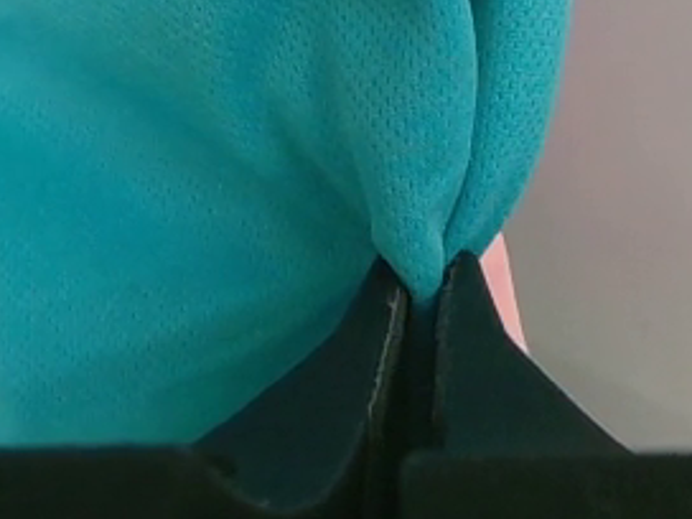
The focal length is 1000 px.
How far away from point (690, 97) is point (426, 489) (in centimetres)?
28.4

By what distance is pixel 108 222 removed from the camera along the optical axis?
0.172m

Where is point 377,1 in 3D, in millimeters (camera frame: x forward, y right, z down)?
(130, 4, -34)

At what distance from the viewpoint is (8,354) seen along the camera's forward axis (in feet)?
0.615

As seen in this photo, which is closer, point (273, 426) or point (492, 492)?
point (492, 492)

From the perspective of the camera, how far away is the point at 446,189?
13.0cm

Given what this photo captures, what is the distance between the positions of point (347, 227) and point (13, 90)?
0.221 ft

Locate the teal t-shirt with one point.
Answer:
[108, 62]

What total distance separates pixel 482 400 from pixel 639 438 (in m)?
0.309

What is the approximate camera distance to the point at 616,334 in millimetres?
367

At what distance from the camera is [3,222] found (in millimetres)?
185

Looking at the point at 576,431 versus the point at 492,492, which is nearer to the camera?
the point at 492,492

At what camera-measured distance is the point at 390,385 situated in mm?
100

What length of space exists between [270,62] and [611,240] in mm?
232

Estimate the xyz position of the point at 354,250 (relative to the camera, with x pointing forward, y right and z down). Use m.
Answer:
(0.148, 0.002, -0.002)

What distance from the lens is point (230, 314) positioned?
0.163m

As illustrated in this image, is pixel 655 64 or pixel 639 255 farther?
pixel 639 255

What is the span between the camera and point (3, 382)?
18.9cm
